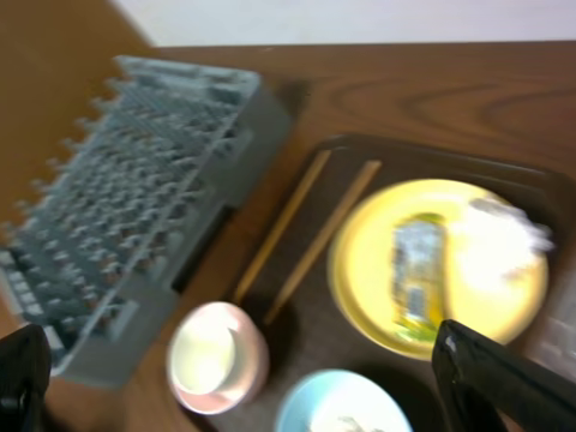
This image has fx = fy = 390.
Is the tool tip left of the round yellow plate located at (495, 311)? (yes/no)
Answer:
Yes
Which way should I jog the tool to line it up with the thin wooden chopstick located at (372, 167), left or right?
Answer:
Right, as far as I can tell.
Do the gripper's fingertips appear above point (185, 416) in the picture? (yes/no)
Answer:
Yes.
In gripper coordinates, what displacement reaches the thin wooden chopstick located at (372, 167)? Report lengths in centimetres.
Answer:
Shift 16.9 cm right, 7.6 cm down and 39.2 cm forward.
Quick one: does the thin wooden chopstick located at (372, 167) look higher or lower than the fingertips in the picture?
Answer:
The thin wooden chopstick located at (372, 167) is higher in the picture.
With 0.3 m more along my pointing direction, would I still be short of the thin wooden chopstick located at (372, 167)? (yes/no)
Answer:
Yes
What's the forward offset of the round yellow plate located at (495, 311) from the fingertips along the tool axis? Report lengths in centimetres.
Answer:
20.5 cm more.
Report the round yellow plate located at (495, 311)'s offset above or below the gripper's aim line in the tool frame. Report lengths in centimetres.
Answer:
The TCP, moving up or down in gripper coordinates to center on the round yellow plate located at (495, 311), needs to go 14.9 cm down.
